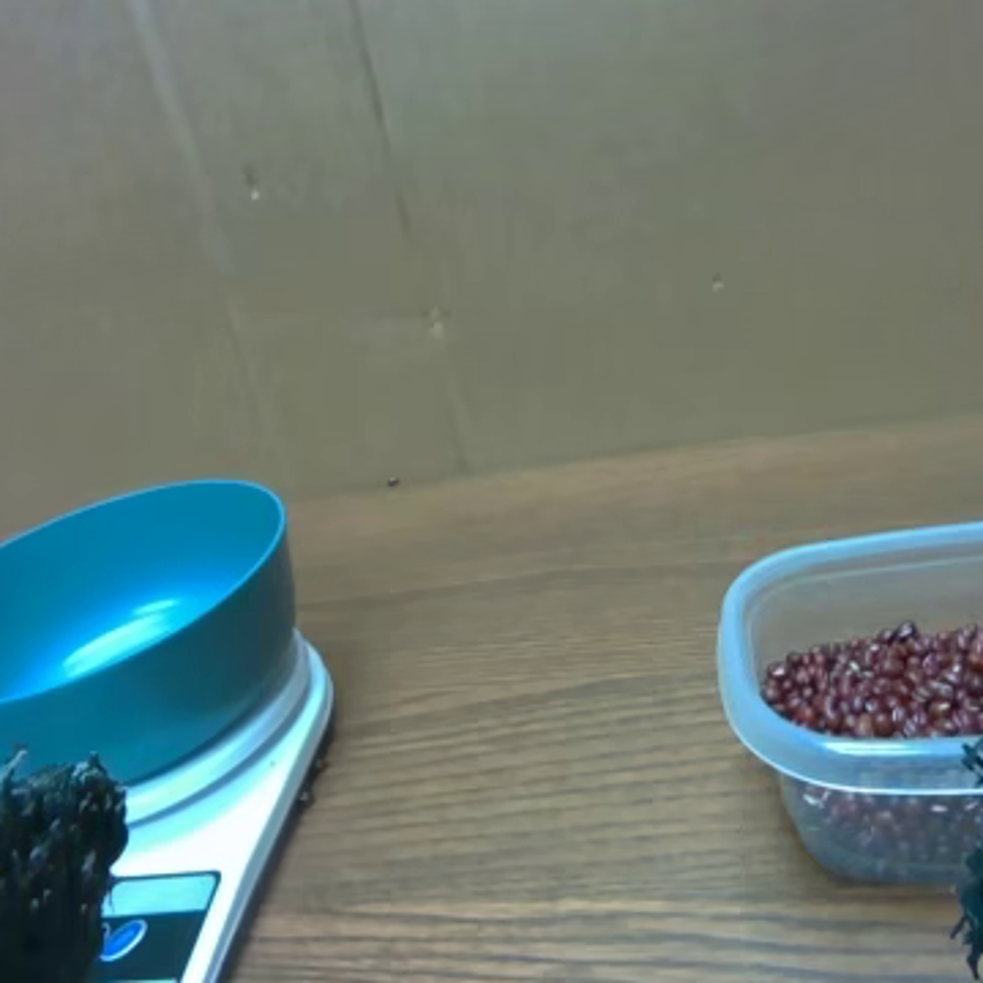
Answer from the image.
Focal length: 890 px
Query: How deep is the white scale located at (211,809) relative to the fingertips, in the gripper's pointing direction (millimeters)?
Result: That'd be 187 millimeters.
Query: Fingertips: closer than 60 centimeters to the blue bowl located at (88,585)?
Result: Yes
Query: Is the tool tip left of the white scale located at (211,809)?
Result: No
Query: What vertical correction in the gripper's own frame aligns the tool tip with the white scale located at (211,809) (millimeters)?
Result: You'd move 185 millimeters down.
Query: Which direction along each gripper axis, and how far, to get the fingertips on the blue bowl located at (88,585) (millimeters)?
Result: It's 232 millimeters left, 152 millimeters down and 300 millimeters forward.
